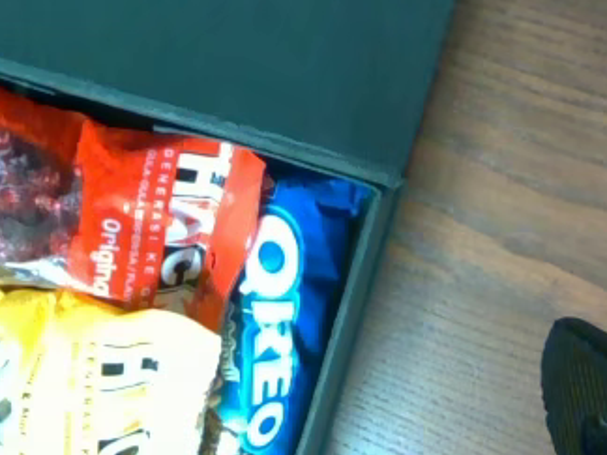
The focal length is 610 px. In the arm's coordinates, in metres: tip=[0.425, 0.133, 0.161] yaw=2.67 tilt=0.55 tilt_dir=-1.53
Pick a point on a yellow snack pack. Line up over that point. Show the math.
Yellow snack pack: pixel (87, 375)
Going straight down, the gripper lands at: (346, 257)
Offset right in the picture ≈ -0.086 m
Offset up in the picture ≈ -0.040 m
Picture right, in the arm's axes = (cos(yaw), sin(yaw)) = (cos(2.67), sin(2.67)) = (-0.891, 0.454)
Picture up, in the arm's axes = (-sin(yaw), cos(yaw)) = (-0.454, -0.891)
Move = offset right × picture right + offset up × picture up = -0.086 × (-0.891, 0.454) + (-0.040) × (-0.454, -0.891) = (0.095, -0.003) m
New position = tip + move = (0.425, 0.133) + (0.095, -0.003) = (0.520, 0.130) m
Distance to move = √(0.095² + (-0.003)²) = 0.095 m
Already lined up (within 0.02 m)? 0.095 ≥ 0.02, so no
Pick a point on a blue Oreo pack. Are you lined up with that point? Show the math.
Blue Oreo pack: pixel (287, 293)
Going straight down, the gripper lands at: (346, 257)
Offset right in the picture ≈ -0.020 m
Offset up in the picture ≈ -0.013 m
Picture right, in the arm's axes = (cos(yaw), sin(yaw)) = (cos(2.67), sin(2.67)) = (-0.891, 0.454)
Picture up, in the arm's axes = (-sin(yaw), cos(yaw)) = (-0.454, -0.891)
Move = offset right × picture right + offset up × picture up = -0.020 × (-0.891, 0.454) + (-0.013) × (-0.454, -0.891) = (0.024, 0.003) m
New position = tip + move = (0.425, 0.133) + (0.024, 0.003) = (0.449, 0.136) m
Distance to move = √(0.024² + 0.003²) = 0.024 m
Lined up (within 0.02 m)? 0.024 ≥ 0.02, so no
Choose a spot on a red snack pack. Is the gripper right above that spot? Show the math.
Red snack pack: pixel (62, 203)
Going straight down, the gripper lands at: (346, 257)
Offset right in the picture ≈ -0.109 m
Offset up in the picture ≈ 0.018 m
Picture right, in the arm's axes = (cos(yaw), sin(yaw)) = (cos(2.67), sin(2.67)) = (-0.891, 0.454)
Picture up, in the arm's axes = (-sin(yaw), cos(yaw)) = (-0.454, -0.891)
Move = offset right × picture right + offset up × picture up = -0.109 × (-0.891, 0.454) + 0.018 × (-0.454, -0.891) = (0.089, -0.066) m
New position = tip + move = (0.425, 0.133) + (0.089, -0.066) = (0.514, 0.067) m
Distance to move = √(0.089² + (-0.066)²) = 0.111 m
Lined up (within 0.02 m)? 0.111 ≥ 0.02, so no
